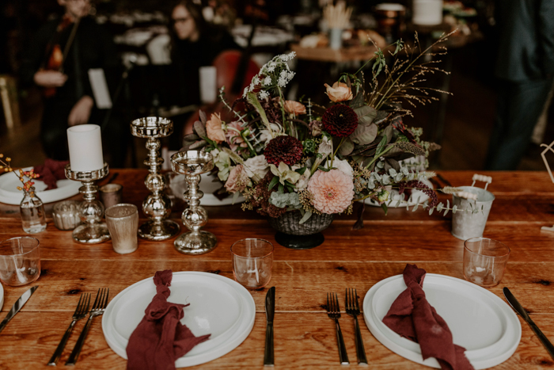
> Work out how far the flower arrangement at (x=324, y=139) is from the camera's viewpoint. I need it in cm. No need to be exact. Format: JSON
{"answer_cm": 135}
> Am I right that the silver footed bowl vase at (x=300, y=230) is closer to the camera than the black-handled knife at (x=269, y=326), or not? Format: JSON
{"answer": false}
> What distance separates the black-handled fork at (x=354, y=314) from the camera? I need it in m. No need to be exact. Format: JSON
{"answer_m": 1.21}
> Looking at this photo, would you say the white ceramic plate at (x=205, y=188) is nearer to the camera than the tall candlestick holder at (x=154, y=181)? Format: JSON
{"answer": false}
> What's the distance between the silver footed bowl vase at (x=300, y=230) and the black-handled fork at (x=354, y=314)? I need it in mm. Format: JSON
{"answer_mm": 254}
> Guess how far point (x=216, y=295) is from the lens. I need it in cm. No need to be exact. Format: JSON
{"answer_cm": 125}
